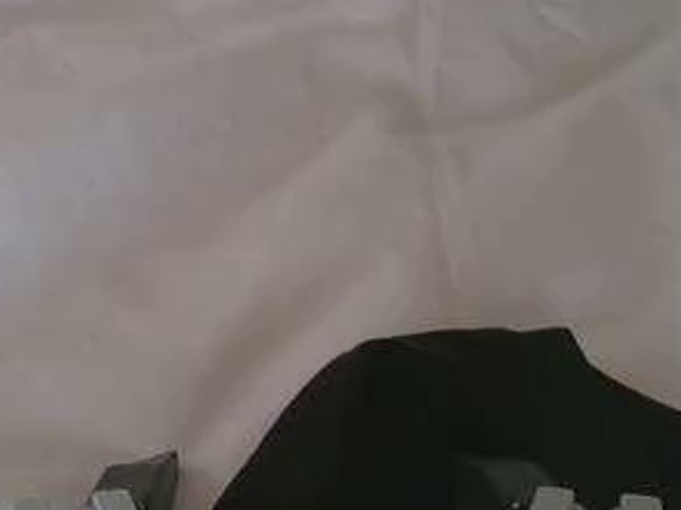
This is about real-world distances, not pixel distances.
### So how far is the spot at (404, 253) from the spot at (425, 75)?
Close to 0.146 m.

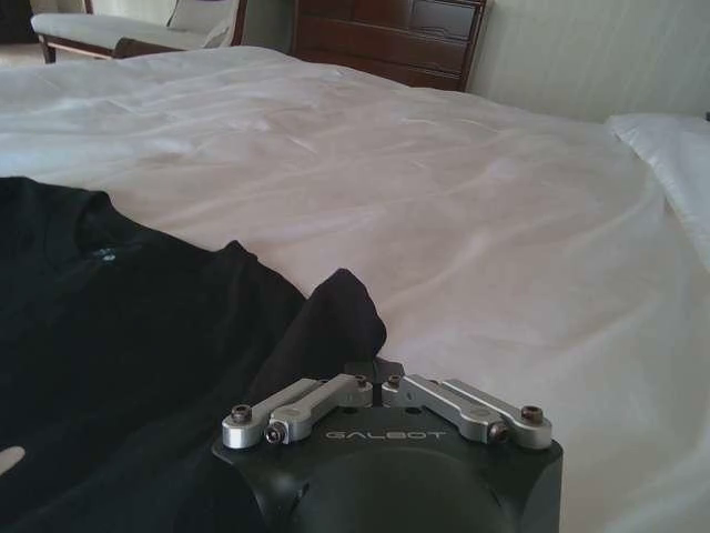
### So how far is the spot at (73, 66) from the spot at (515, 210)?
Close to 0.874 m.

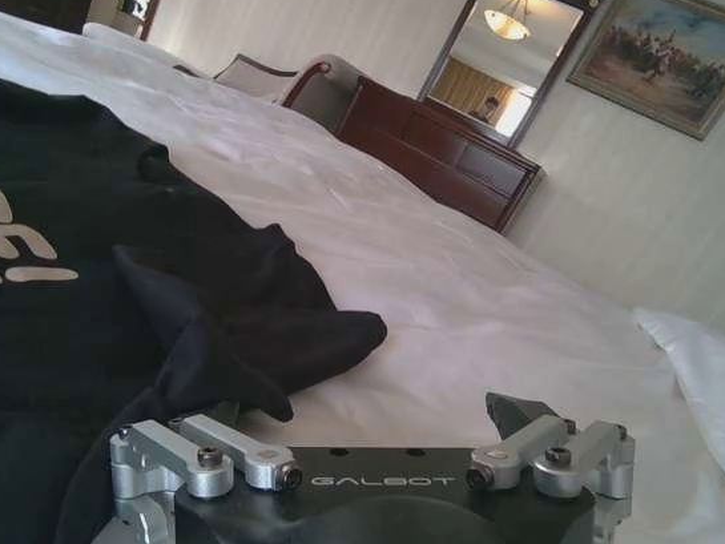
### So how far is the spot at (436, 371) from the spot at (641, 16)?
Close to 3.278 m.

